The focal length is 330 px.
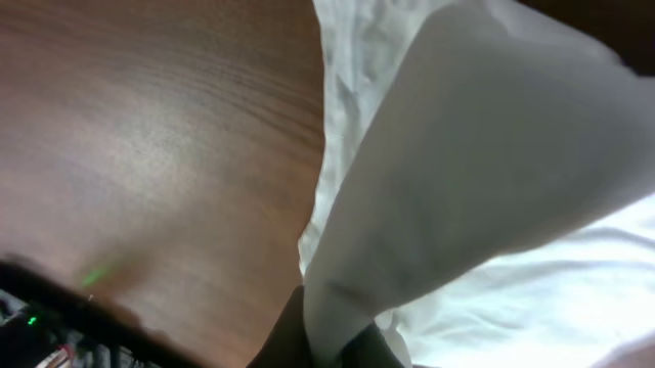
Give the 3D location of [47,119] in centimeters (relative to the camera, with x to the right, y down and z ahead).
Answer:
(-24.7, -5.7, 29.4)

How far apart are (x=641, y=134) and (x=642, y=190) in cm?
3.2

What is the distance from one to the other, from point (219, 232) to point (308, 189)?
0.098 meters

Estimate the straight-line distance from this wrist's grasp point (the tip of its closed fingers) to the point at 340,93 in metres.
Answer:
0.143

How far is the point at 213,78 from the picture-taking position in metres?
0.231

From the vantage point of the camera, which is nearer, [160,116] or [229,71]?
[229,71]

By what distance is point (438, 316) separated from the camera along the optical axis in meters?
0.245

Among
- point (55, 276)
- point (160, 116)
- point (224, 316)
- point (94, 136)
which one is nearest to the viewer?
point (160, 116)

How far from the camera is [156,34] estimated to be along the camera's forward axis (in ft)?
0.755

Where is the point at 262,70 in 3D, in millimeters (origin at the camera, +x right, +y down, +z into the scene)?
(-41, -74, 218)

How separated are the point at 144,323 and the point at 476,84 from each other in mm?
415

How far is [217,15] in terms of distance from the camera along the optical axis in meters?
0.212

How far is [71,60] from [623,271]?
415mm

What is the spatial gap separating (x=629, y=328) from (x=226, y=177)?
0.970 feet

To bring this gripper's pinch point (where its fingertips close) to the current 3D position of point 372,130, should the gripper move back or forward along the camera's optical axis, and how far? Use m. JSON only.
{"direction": "forward", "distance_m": 0.110}

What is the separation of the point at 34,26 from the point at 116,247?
0.680ft

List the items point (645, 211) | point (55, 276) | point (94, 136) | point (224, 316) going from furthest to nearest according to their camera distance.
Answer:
point (55, 276) > point (224, 316) > point (94, 136) > point (645, 211)

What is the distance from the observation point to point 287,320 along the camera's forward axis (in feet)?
0.233

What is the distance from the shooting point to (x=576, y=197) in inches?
7.55

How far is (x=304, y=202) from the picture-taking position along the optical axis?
24.9cm

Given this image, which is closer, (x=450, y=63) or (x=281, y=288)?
(x=450, y=63)

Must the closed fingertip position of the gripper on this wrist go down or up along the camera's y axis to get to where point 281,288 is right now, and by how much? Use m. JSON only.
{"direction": "down", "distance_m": 0.058}

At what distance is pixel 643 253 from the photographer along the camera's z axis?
191 mm

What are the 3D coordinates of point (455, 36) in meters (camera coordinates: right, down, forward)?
(0.074, -0.082, 0.185)

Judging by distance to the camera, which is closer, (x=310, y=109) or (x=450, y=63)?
(x=450, y=63)

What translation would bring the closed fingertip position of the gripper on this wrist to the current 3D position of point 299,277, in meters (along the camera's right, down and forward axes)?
(-0.021, 0.045, 0.186)

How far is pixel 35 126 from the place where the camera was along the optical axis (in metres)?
0.302
